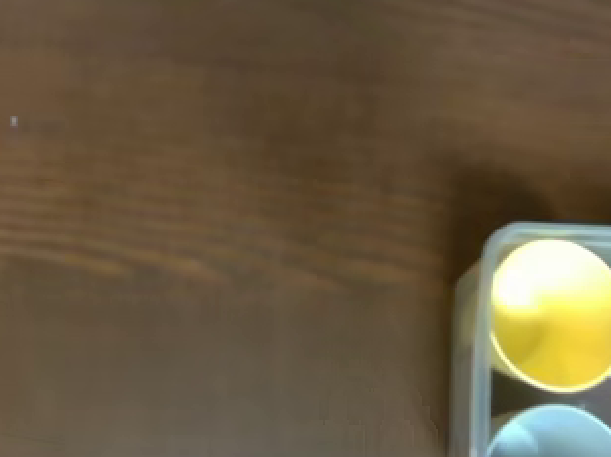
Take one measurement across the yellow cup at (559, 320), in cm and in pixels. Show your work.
True span ≈ 7.7 cm
Endpoints: (559, 241), (559, 391)
Span in pixels = 391 - 241 = 150 px
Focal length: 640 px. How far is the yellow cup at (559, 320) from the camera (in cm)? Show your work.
Depth = focal length * true span / span in pixels = 640 * 7.7 / 150 = 32.9 cm
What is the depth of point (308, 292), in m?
0.406
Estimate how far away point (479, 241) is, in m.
0.422
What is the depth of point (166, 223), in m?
0.402
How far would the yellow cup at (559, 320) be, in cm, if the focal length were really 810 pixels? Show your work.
Depth = focal length * true span / span in pixels = 810 * 7.7 / 150 = 41.6 cm
